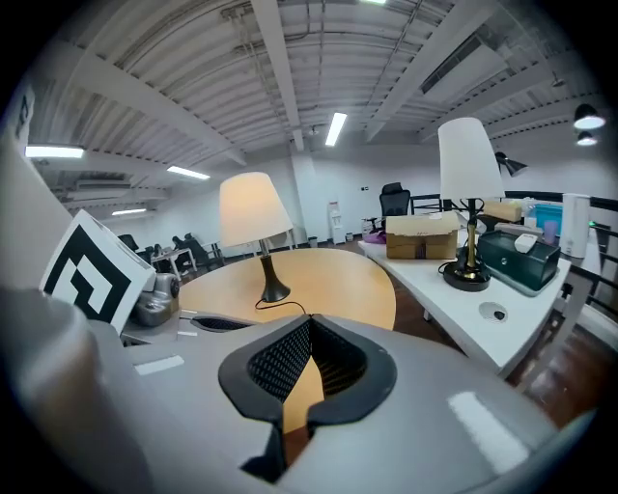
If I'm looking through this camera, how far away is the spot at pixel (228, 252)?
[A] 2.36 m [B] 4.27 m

[B]

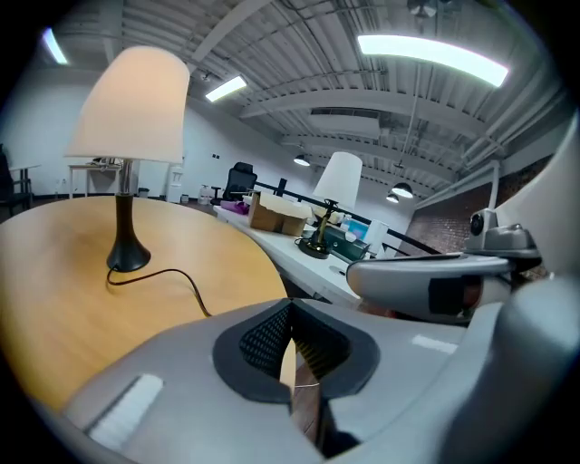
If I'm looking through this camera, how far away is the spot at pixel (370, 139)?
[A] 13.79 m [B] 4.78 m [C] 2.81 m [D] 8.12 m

[C]

